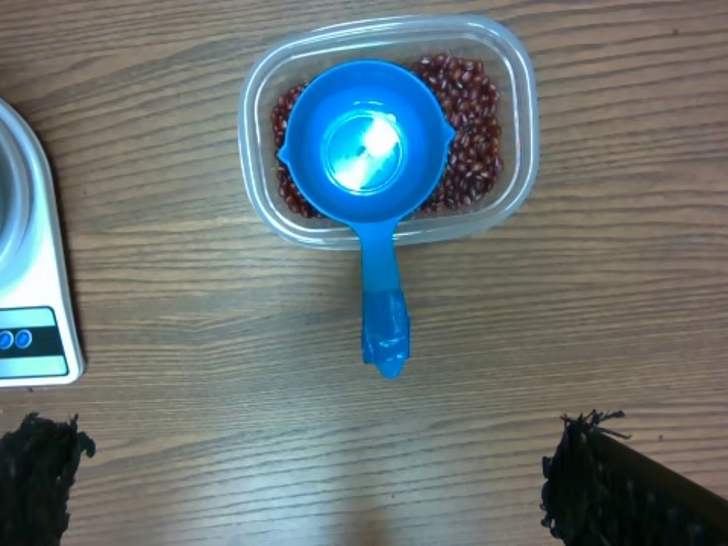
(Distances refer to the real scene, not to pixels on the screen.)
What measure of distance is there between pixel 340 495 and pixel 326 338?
0.409 ft

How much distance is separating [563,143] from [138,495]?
0.410 meters

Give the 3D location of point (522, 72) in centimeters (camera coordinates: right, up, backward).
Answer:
(8.3, 10.7, -26.7)

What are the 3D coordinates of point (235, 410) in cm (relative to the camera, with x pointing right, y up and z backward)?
(-9.7, -10.4, -36.6)

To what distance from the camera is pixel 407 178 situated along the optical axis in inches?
11.44

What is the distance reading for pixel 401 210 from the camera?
0.273 metres

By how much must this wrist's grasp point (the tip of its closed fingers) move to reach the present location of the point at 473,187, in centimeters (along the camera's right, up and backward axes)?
(7.3, 8.5, -20.0)

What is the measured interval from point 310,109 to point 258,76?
34 millimetres

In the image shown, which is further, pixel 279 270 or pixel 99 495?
pixel 99 495

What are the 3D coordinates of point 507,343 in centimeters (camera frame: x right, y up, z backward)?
(10.1, -5.0, -36.2)

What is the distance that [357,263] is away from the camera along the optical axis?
0.351 metres

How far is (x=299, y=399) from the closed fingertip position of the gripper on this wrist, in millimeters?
280

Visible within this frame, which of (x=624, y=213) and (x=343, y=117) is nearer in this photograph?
(x=343, y=117)

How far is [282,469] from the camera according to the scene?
0.374 meters

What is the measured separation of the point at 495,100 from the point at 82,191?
28.5cm

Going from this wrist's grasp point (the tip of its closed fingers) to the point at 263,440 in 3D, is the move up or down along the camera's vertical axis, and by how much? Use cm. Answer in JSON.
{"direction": "down", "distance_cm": 9.3}

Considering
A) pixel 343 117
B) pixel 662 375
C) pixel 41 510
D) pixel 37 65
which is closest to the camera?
pixel 41 510

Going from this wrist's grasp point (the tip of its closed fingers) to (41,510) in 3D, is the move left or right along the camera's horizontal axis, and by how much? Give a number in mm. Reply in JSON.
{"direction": "left", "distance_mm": 47}

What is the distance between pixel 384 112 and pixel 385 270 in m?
0.097

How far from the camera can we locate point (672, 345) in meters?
0.366

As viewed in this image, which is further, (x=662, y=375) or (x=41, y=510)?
(x=662, y=375)

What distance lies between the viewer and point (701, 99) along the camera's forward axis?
1.121ft

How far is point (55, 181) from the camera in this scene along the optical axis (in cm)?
33.4

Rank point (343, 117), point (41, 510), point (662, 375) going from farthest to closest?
point (662, 375), point (343, 117), point (41, 510)

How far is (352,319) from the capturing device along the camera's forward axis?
35.7cm

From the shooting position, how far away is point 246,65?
32.7cm

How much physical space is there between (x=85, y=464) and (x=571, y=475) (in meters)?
0.394
